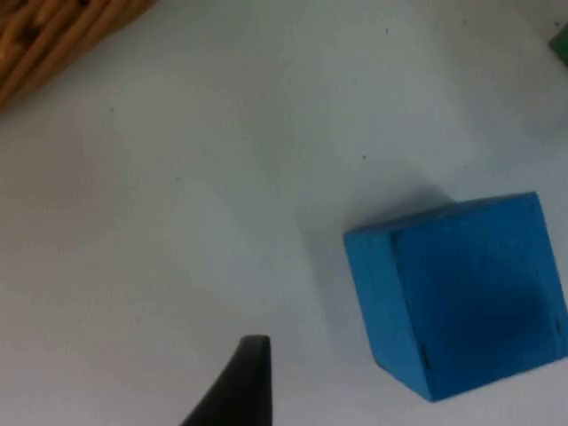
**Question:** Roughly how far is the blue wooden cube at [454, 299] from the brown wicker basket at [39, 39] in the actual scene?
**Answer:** ~0.129 m

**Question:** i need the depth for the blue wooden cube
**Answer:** ~0.159 m

